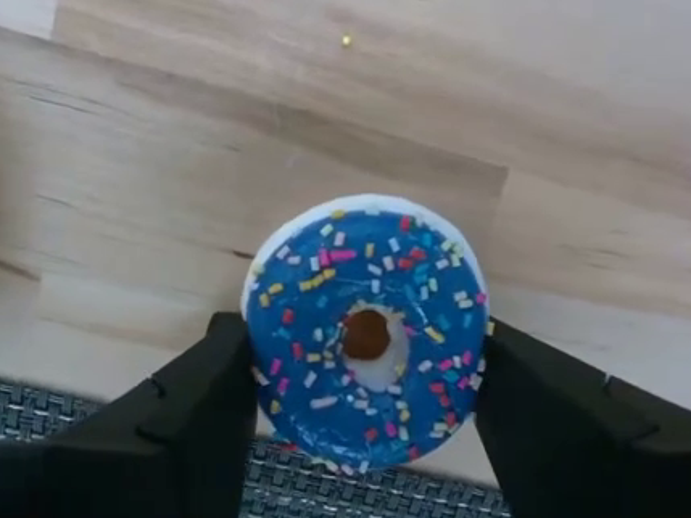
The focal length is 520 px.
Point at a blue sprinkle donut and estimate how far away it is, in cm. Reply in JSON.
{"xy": [368, 254], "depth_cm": 9.0}
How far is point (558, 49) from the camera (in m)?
0.10
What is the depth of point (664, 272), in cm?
10.8
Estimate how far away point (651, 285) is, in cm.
10.8
